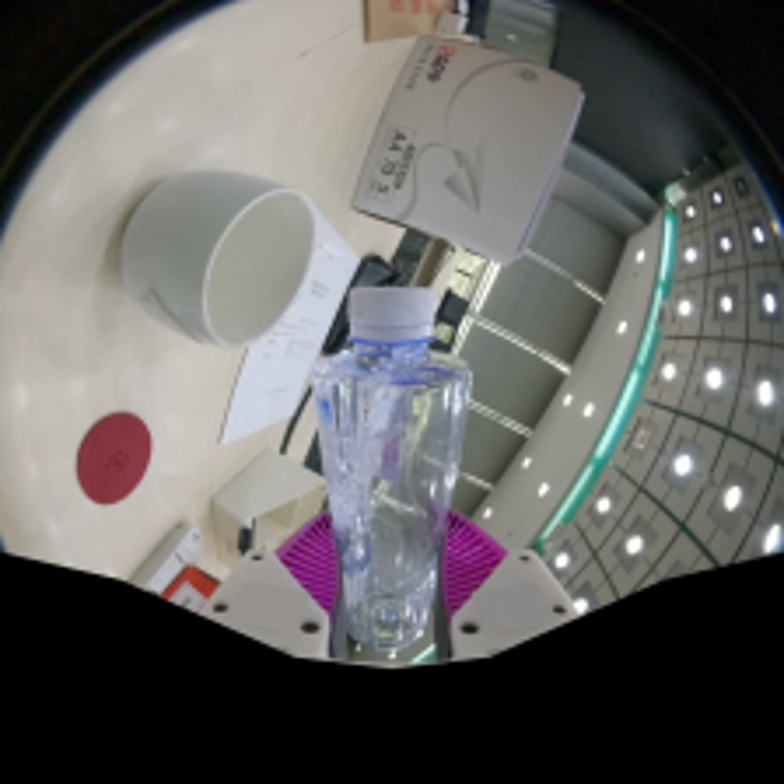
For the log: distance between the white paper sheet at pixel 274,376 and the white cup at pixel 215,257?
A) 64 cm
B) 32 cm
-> B
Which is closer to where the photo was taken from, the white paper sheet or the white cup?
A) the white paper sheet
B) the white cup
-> B
